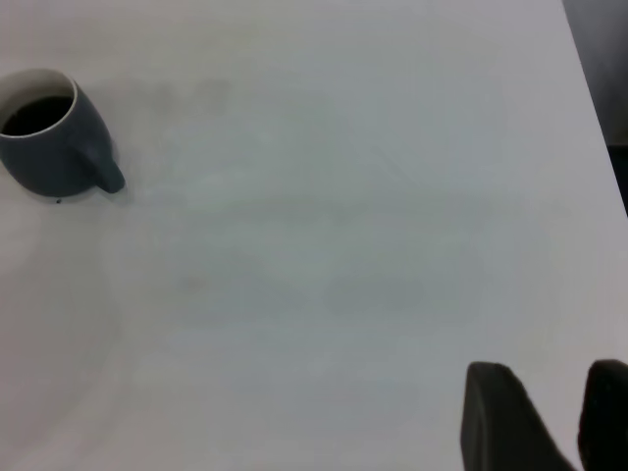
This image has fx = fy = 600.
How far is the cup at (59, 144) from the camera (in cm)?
52.9
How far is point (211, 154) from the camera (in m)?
0.58
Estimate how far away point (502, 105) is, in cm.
62.2
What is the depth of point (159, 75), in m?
0.64
